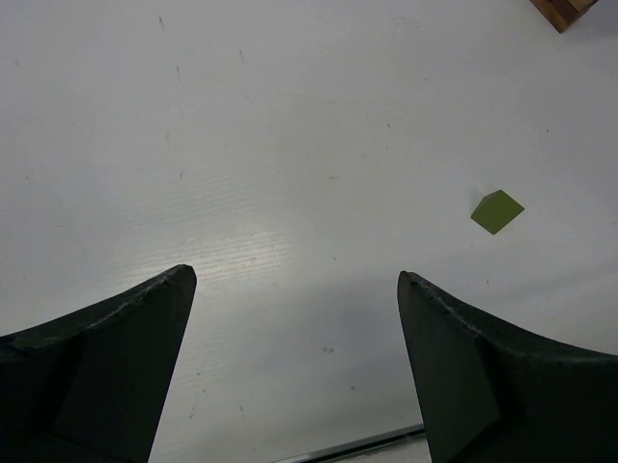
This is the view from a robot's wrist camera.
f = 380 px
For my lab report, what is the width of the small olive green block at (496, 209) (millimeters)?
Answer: 32 mm
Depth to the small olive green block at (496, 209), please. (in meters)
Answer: 0.354 m
